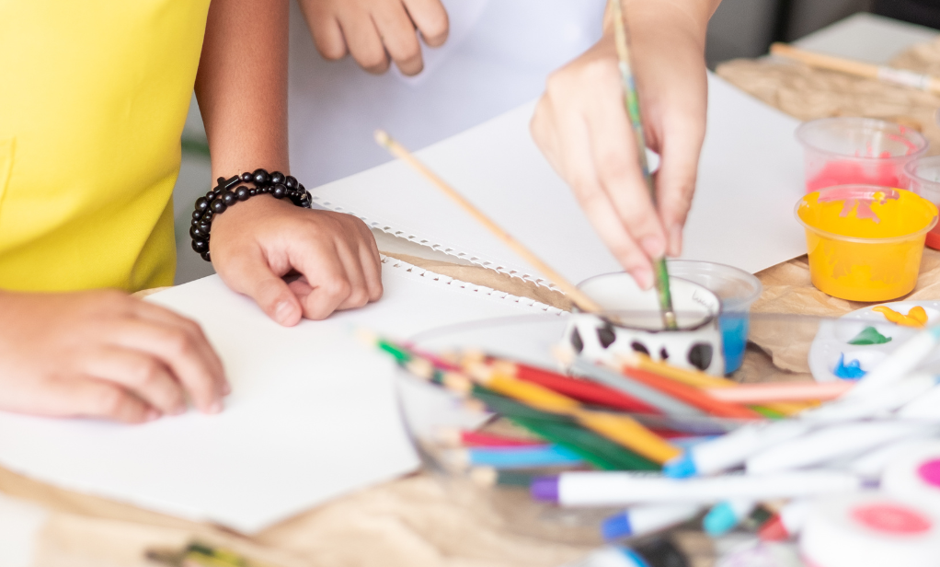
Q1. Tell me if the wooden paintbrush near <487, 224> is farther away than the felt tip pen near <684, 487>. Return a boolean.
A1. true

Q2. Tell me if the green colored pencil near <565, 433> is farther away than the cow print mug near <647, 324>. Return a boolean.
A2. false

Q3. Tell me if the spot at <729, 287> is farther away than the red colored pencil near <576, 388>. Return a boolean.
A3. true

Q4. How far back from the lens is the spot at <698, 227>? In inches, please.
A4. 37.5

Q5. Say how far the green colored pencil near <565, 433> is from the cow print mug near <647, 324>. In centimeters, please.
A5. 12.7

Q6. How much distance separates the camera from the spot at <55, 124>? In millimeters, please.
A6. 866

